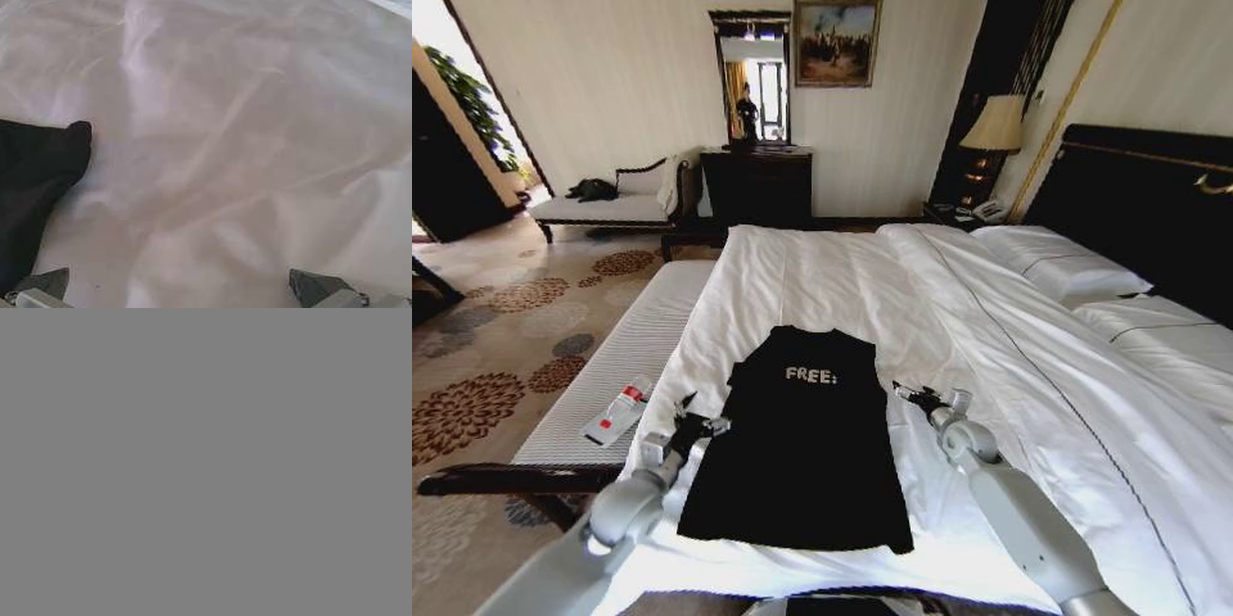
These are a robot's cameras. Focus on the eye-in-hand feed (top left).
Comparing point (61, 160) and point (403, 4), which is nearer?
point (61, 160)

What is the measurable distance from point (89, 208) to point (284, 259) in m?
0.149

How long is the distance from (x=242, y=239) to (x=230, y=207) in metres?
0.036

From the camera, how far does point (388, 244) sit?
22.1 cm

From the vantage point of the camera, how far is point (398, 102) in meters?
0.349

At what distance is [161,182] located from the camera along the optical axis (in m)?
0.326

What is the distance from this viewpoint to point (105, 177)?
1.134 feet

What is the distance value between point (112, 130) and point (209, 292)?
8.67 inches

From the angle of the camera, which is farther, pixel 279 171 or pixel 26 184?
pixel 26 184

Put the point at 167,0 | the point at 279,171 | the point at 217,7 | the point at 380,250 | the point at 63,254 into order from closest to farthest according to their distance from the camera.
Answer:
the point at 380,250 → the point at 63,254 → the point at 279,171 → the point at 217,7 → the point at 167,0

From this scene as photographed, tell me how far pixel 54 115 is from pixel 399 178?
0.309 m

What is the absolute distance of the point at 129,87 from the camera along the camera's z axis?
463 millimetres

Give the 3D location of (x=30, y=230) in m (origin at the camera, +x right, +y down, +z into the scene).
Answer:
(-0.109, 0.047, 0.278)

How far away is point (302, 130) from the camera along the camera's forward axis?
340mm

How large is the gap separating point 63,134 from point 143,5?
1.223 ft

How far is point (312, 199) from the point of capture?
260mm

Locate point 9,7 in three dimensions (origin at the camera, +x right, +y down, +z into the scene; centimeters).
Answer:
(-39.5, -29.6, 91.3)

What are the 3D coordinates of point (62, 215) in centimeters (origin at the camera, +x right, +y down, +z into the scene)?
(-9.9, 4.3, 31.2)

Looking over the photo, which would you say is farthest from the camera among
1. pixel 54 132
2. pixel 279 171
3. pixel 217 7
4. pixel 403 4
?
pixel 217 7

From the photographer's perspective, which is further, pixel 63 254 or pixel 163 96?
pixel 163 96

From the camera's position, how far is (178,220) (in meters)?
0.280

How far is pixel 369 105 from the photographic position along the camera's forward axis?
13.92 inches

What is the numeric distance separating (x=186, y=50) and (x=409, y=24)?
216 mm
